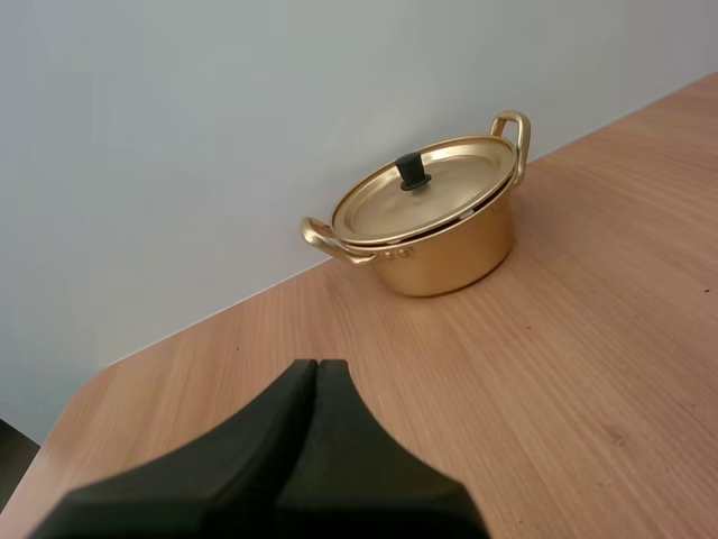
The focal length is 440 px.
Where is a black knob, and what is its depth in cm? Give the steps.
Position in the image: (410, 165)
Opposite edges: (403, 156), (418, 187)
Size in pixels = √((418 − 403)² + (187 − 156)²) = 34 px
Real size ≈ 2.8 cm
Distance = focal length × real size ÷ size in pixels = 440 × 2.8 ÷ 34 = 36.2 cm
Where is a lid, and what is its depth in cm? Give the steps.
Position in the image: (434, 185)
Opposite edges: (332, 225), (517, 155)
Size in pixels = √((517 − 332)² + (225 − 155)²) = 198 px
Real size ≈ 16.5 cm
Distance = focal length × real size ÷ size in pixels = 440 × 16.5 ÷ 198 = 36.7 cm
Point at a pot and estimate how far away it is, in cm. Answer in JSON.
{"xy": [427, 219], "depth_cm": 32.4}
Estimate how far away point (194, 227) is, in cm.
46.7
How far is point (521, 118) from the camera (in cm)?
36.1
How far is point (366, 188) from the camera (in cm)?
43.3
